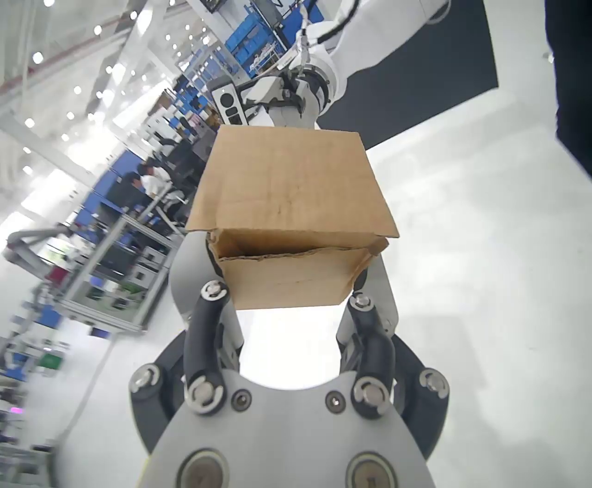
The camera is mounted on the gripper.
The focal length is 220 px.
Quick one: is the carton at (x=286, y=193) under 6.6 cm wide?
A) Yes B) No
B) No
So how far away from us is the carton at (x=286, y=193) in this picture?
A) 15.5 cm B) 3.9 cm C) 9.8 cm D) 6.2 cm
C) 9.8 cm
